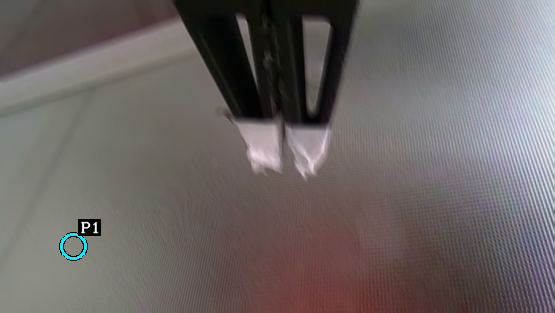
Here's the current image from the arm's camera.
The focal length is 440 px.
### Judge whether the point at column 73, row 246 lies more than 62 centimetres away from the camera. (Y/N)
N

